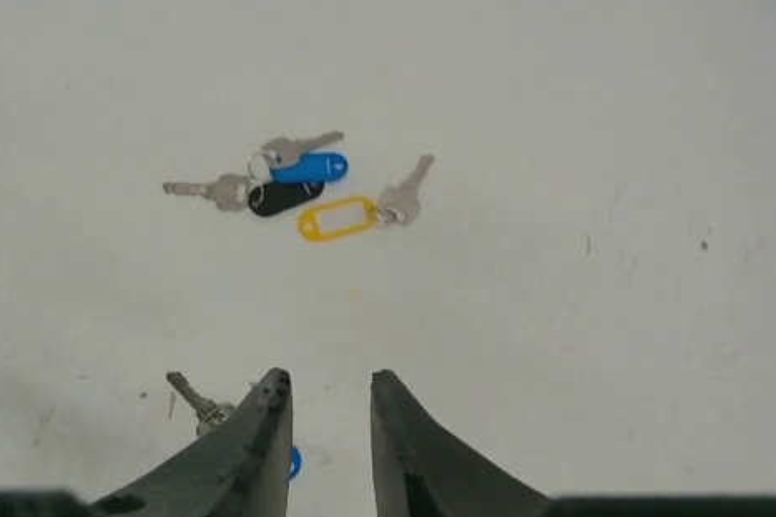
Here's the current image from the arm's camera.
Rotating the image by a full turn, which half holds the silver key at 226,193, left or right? left
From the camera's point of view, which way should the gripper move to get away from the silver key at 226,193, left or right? right
